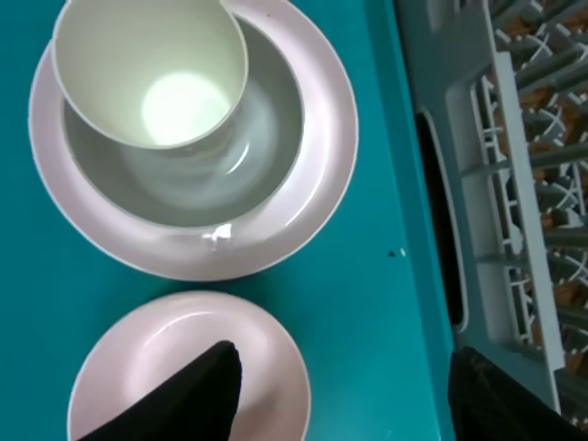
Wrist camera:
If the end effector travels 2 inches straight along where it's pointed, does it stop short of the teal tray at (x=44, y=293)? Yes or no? Yes
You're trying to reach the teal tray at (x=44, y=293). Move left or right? Left
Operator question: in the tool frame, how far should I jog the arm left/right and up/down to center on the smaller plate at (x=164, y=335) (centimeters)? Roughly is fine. Left by 11 centimeters, then down by 9 centimeters
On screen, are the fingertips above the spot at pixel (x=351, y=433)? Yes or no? Yes
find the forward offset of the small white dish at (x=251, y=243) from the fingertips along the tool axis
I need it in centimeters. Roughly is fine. 15 centimeters
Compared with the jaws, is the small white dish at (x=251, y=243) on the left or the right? Left
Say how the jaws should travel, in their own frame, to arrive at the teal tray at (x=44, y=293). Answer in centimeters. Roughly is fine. Left by 18 centimeters, then down by 7 centimeters, then forward by 12 centimeters
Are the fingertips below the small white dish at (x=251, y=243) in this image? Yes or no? Yes
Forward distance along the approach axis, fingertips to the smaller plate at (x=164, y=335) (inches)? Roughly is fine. 4 inches
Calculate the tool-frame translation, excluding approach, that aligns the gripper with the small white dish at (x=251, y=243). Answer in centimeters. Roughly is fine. Left by 6 centimeters, then down by 5 centimeters
